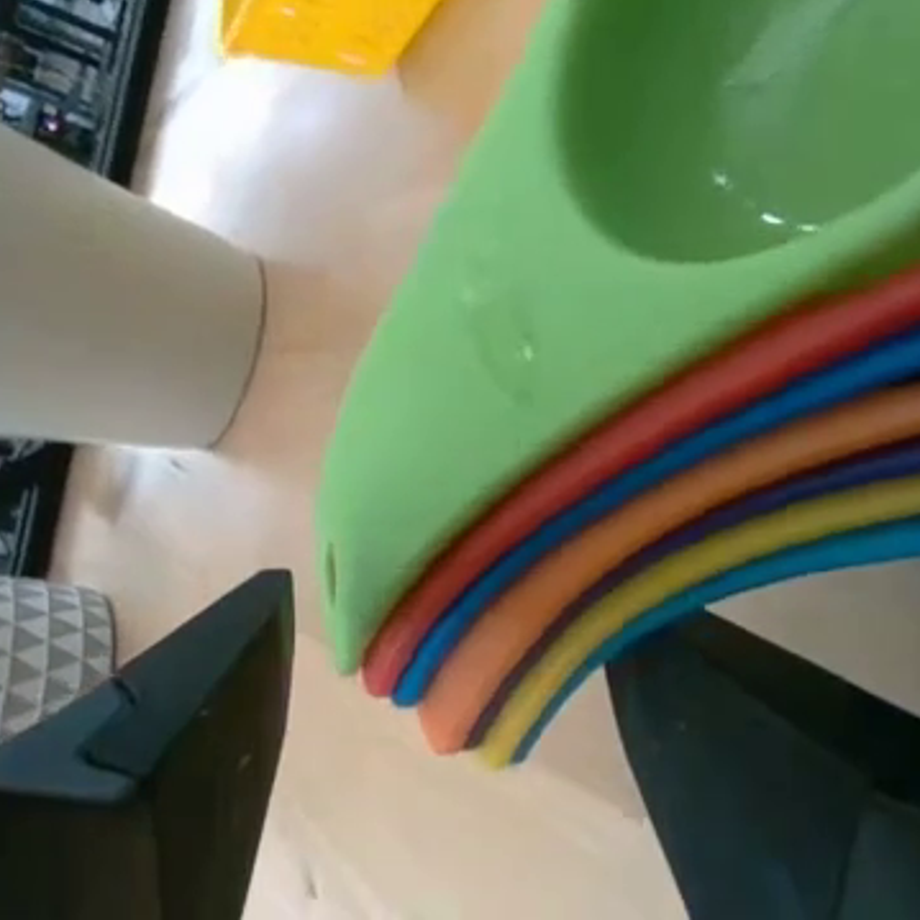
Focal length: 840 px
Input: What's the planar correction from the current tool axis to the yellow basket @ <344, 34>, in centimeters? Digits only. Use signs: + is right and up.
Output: -2.2, +8.9
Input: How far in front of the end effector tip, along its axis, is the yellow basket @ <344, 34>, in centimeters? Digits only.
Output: 20.0
